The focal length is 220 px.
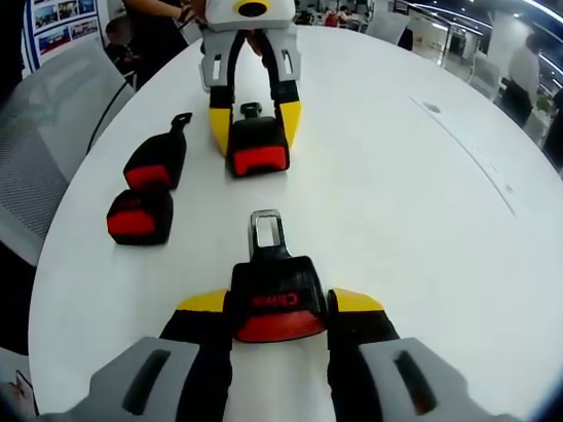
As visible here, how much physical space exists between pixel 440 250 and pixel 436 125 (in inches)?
9.79

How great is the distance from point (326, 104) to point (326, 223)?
0.208m

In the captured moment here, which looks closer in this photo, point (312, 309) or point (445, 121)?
point (312, 309)

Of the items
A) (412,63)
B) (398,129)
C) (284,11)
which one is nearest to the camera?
(284,11)

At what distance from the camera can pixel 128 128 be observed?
0.263 m

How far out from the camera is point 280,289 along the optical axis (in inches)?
4.18

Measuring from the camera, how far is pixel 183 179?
0.193 m

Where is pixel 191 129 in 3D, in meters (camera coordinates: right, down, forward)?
(-0.114, -0.103, 0.246)

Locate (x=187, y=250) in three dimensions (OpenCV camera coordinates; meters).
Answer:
(-0.069, 0.030, 0.148)

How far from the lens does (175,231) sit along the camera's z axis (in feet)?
0.517

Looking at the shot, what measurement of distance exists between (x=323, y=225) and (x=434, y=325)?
0.391 ft

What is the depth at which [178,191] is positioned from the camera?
0.602ft

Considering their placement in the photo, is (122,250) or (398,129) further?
(398,129)

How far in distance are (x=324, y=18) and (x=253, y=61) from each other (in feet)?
15.605

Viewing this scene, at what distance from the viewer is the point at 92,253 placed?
13.8cm

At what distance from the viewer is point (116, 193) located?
18.1 centimetres

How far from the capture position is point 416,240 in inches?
6.03

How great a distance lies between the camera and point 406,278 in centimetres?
13.5

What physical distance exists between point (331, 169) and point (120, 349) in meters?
0.233

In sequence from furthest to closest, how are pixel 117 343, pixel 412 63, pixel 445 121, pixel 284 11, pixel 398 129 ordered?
pixel 412 63 > pixel 445 121 > pixel 398 129 > pixel 284 11 > pixel 117 343

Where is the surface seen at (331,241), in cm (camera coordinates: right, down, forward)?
(3.6, 2.3, 15.5)

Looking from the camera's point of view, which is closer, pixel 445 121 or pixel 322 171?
pixel 322 171

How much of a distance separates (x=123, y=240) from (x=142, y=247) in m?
0.017
